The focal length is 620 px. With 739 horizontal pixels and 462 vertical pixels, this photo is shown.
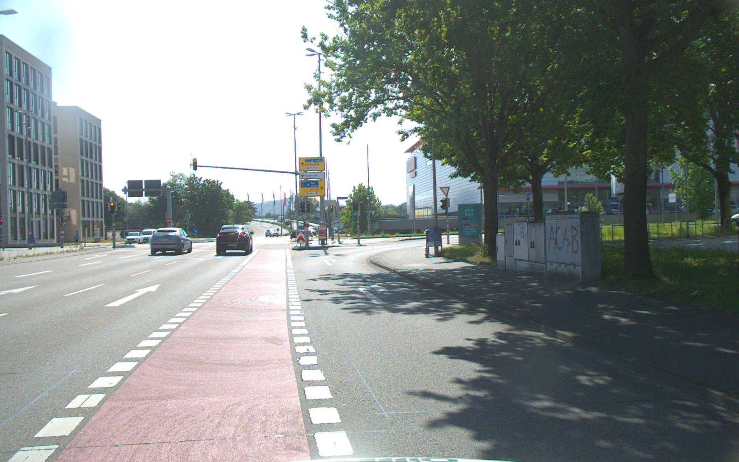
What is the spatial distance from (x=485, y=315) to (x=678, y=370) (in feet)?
15.6

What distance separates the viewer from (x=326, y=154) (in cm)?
4662

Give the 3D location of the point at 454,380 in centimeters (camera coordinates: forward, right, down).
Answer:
(629, 80, 147)

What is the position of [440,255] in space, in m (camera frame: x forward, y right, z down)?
(28.91, 3.01, 1.24)

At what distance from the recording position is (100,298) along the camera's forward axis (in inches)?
531

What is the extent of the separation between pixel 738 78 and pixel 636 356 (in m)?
11.4

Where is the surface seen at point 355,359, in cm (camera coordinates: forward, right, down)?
(740, -25, 150)

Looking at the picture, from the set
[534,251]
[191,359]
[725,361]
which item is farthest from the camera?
[534,251]

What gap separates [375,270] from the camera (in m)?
22.5

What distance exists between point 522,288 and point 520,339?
226 inches

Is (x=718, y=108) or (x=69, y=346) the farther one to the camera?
(x=718, y=108)

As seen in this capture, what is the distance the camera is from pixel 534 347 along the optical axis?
791cm

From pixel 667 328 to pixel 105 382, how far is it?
7.19 meters

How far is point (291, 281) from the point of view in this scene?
59.0ft

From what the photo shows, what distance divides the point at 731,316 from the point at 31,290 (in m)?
15.0

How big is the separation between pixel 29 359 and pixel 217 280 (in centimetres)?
1094

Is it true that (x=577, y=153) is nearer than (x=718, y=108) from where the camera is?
No

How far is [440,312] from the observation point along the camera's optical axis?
36.7 feet

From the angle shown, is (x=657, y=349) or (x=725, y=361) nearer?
(x=725, y=361)

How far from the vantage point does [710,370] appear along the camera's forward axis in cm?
621

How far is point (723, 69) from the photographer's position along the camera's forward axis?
1396 centimetres

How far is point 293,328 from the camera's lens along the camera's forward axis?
944 centimetres

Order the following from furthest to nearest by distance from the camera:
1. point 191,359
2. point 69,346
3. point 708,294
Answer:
point 708,294, point 69,346, point 191,359
